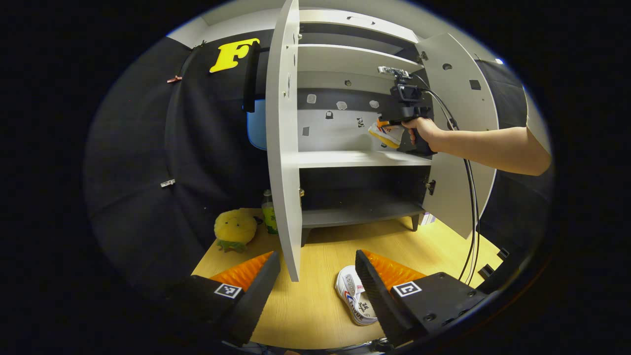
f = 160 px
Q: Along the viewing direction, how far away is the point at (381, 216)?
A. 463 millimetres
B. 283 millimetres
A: A. 463 millimetres
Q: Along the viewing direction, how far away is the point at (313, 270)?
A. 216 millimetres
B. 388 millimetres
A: B. 388 millimetres
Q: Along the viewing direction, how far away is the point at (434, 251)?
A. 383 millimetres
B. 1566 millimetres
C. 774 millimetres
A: A. 383 millimetres
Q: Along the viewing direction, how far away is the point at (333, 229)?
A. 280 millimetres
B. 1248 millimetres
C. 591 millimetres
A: C. 591 millimetres
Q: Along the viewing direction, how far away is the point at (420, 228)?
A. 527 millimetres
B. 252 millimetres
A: A. 527 millimetres
